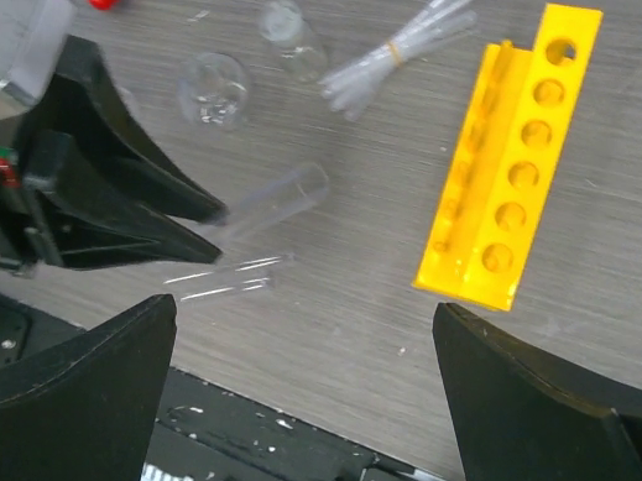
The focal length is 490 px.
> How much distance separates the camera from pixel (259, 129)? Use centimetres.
50.7 cm
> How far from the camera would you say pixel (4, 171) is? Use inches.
6.4 in
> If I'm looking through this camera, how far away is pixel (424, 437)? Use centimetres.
44.2 cm
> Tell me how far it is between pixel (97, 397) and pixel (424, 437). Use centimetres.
40.3 cm
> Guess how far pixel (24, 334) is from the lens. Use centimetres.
54.7 cm
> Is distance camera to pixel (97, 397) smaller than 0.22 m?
yes
